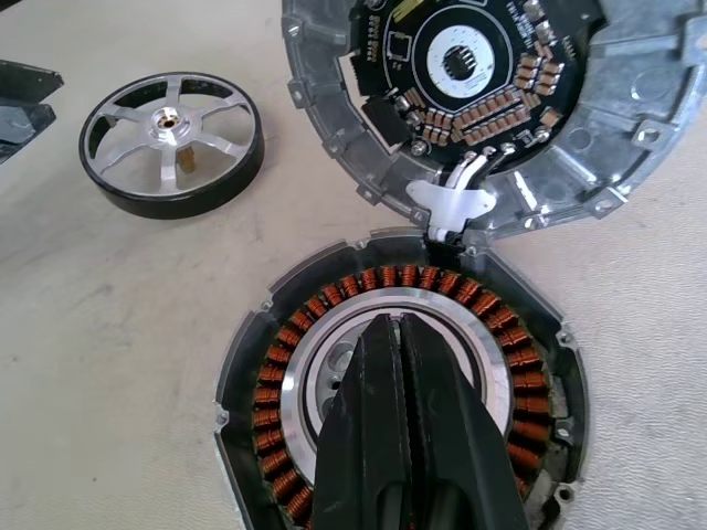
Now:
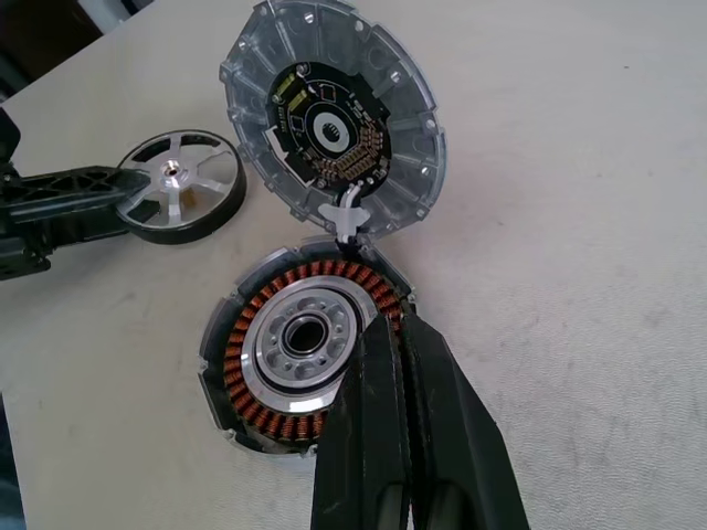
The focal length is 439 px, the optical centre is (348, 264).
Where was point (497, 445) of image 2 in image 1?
on the gripper
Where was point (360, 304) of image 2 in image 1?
[471, 337]
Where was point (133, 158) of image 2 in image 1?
[115, 101]
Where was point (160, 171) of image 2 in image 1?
[152, 121]
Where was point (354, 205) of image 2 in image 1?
[471, 186]
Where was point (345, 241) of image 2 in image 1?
[440, 238]
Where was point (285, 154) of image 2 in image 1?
[363, 98]
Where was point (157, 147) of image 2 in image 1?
[149, 91]
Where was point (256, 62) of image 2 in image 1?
out of view
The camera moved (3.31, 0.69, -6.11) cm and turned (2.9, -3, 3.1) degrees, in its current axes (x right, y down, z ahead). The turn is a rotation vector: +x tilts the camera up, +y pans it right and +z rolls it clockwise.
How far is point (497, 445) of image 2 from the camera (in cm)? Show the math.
In image 1: it moves with the camera, so can't triangulate
Estimated depth ≈ 6.6 cm
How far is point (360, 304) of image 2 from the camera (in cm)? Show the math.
In image 1: (471, 337)
Lens distortion: small
Without the rotation = (471, 337) rotated by (-2.9, 3, -3.1) degrees = (502, 354)
Shift in x = 502 - 360 = 142 px
Pixels from centre = 502 - 348 = 154 px
Depth = (focal length × move right - pixels from centre × move ahead) / shift = (439 × 3.31 - 154 × (-6.11)) / 142 = (1453.09 - (-940.94)) / 142 = 2394.03 / 142 = 16.9 cm
